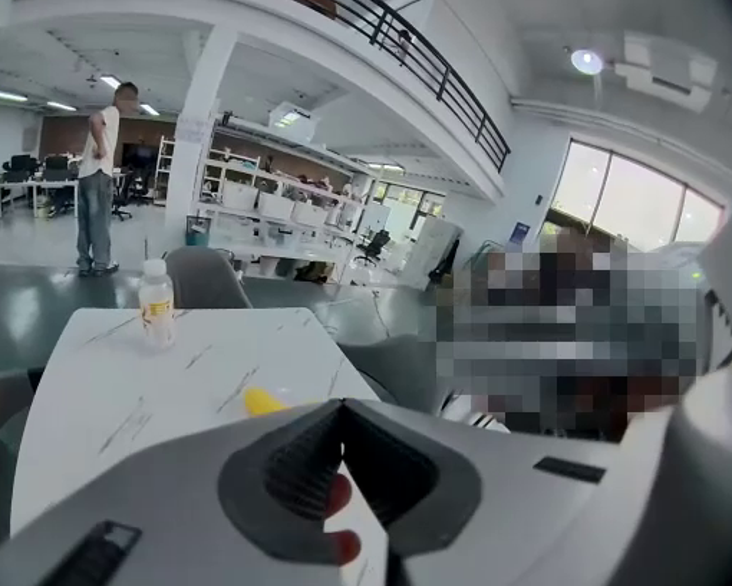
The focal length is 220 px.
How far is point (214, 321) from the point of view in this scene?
477mm

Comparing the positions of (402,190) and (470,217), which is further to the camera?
(402,190)

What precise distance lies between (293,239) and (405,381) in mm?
2211

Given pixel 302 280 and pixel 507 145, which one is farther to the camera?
pixel 507 145

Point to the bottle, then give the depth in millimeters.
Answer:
(158, 303), 278 millimeters

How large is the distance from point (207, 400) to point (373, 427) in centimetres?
38.0

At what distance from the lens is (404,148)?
11.840ft

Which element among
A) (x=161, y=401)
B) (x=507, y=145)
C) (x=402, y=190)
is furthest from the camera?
(x=402, y=190)

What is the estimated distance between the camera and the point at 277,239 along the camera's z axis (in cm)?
243.9

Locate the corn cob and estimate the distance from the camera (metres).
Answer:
(260, 401), 0.319 metres

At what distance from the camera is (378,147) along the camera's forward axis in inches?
155.54

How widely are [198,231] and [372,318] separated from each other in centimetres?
215.0

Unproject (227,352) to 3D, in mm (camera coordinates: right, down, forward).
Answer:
(-304, 134, 413)

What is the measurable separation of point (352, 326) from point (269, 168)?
6.407 ft

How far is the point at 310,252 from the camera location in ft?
9.067

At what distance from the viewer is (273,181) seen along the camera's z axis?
83.06 inches

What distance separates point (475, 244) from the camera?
4.283 metres

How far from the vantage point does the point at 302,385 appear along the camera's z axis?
434 millimetres

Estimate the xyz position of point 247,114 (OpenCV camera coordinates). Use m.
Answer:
(-2.154, -3.444, 3.048)
